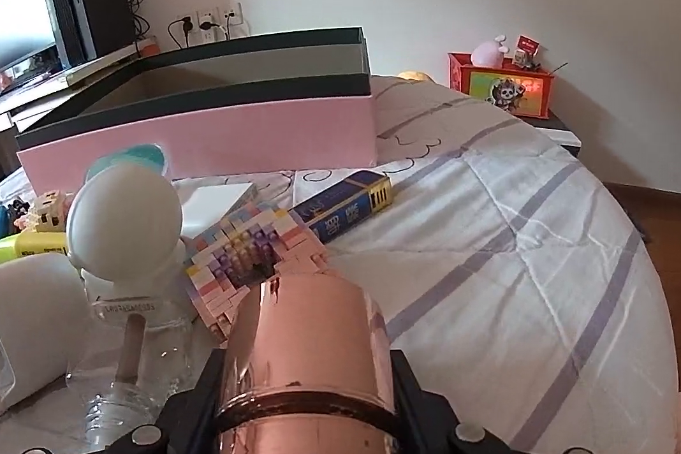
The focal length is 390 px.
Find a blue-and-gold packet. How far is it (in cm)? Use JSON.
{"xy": [344, 206], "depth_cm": 17.6}
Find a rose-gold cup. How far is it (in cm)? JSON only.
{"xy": [308, 388], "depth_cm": 7.7}
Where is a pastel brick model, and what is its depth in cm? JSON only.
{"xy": [247, 254], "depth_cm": 13.7}
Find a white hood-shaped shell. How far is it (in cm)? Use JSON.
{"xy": [24, 312], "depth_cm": 11.4}
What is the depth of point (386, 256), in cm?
16.2
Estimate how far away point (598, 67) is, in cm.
101.8
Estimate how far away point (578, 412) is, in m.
0.094
